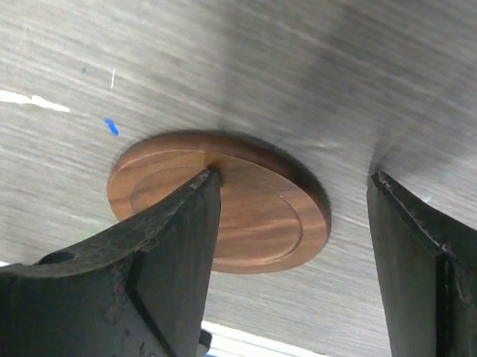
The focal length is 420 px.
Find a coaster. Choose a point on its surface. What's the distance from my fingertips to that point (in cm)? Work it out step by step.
Where the fingertips would meet: pixel (293, 179), depth ~ 14.9 cm
Coaster: pixel (274, 232), depth ~ 17.1 cm
Ahead = object depth - fingertip depth = 17.1 - 14.9 = 2.2 cm
Right of the fingertips ~ -0.8 cm
Down from the fingertips ~ 2.4 cm
Straight-line distance = sqrt(ahead**2 + right**2 + down**2) = sqrt(2.2**2 + (-0.8)**2 + 2.4**2) = 3.4 cm
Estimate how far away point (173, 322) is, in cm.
9.5
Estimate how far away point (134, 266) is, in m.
0.073
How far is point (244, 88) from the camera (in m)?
0.127
